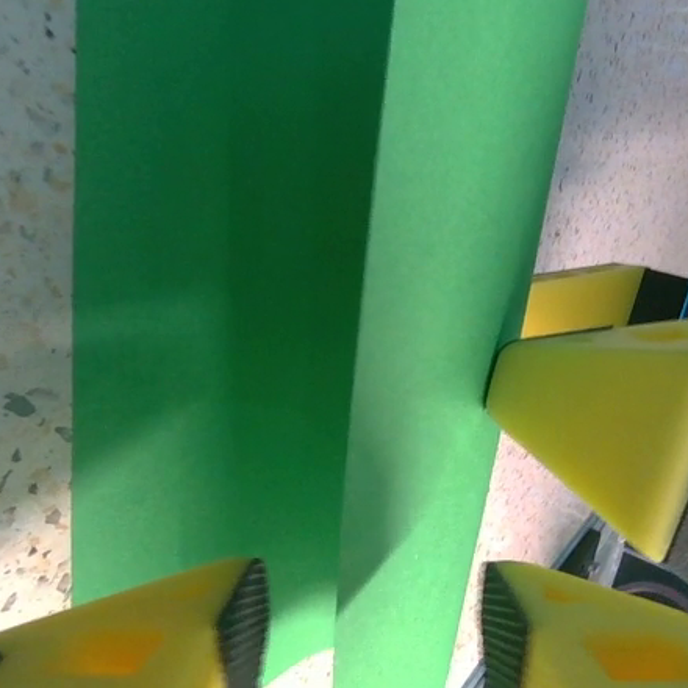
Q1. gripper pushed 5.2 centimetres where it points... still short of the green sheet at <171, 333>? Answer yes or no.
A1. No

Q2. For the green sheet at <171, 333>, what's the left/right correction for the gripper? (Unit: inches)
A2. 1.3 to the left

